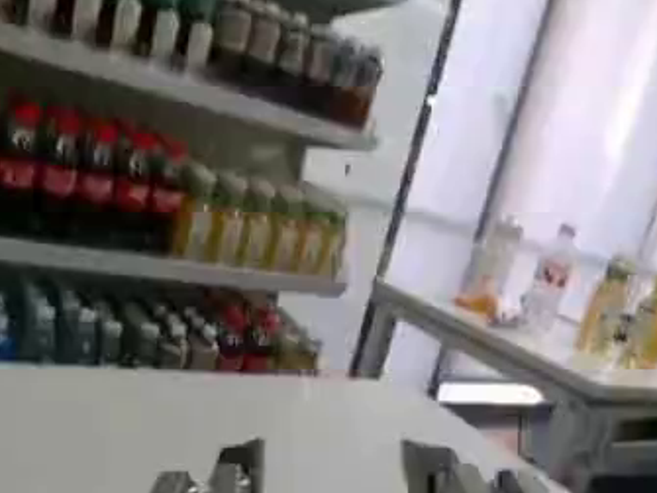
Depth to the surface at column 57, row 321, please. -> 1.26 m
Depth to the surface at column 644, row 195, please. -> 3.17 m
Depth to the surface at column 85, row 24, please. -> 1.18 m
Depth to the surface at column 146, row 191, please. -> 1.28 m
